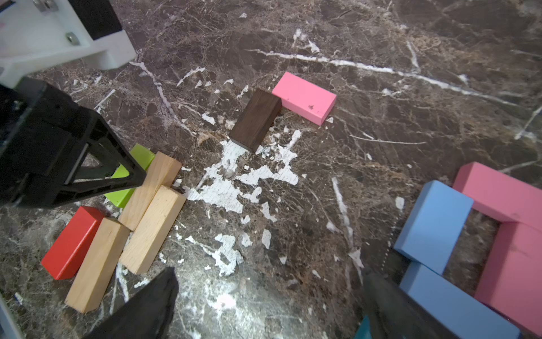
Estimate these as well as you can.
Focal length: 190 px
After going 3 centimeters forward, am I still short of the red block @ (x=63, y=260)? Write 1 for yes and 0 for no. 1
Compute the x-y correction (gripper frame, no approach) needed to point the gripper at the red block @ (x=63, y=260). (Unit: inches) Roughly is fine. It's 8 inches left and 3 inches down.
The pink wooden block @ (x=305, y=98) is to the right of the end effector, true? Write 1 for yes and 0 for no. 1
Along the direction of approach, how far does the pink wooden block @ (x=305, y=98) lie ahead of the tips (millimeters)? Looks like 139 millimeters.
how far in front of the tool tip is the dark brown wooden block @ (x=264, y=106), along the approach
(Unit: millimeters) Around 141 millimeters to go.
